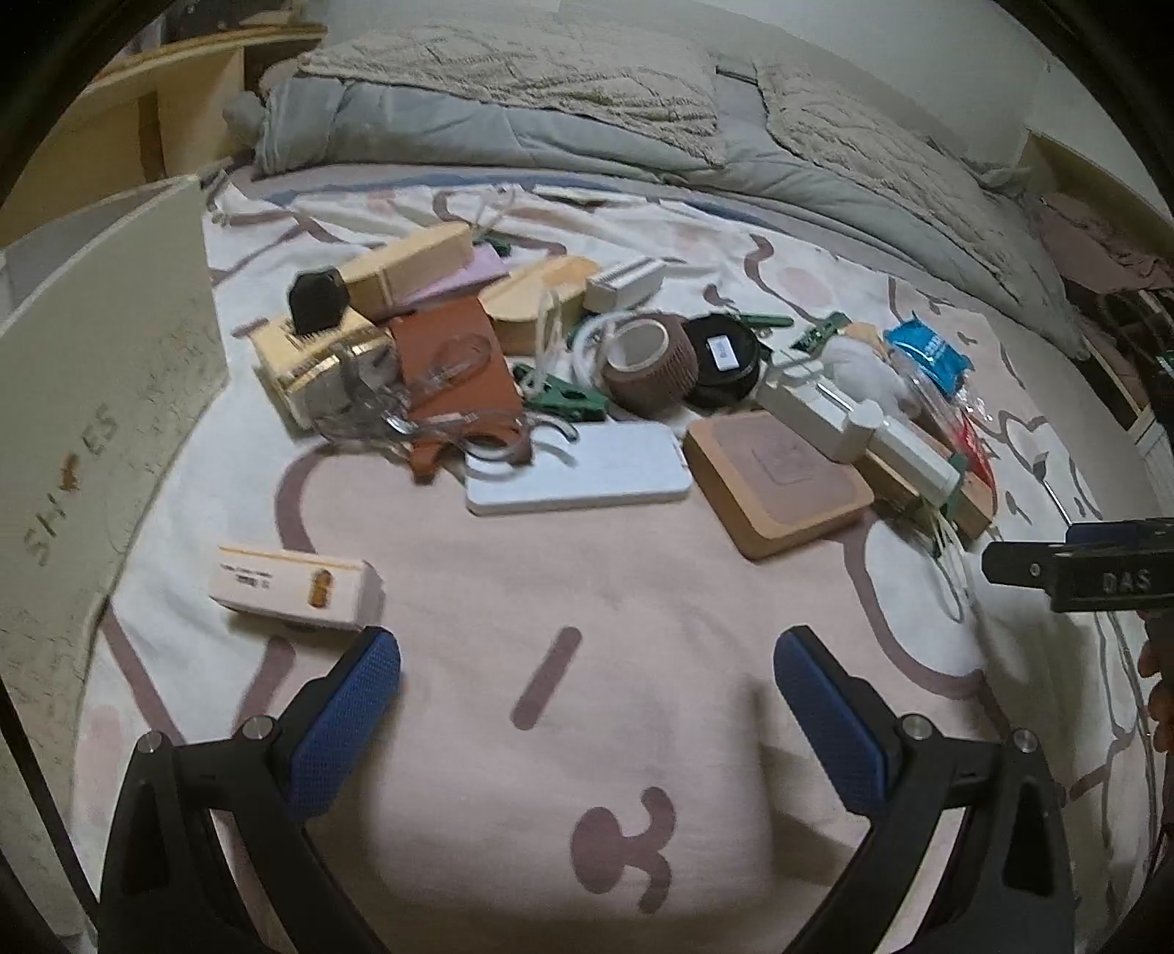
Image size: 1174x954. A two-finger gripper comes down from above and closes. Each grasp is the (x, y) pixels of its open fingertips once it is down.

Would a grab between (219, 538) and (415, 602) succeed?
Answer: Yes

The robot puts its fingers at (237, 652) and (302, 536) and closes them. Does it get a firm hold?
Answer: Yes

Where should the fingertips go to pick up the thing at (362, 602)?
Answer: [[274, 657], [308, 539]]

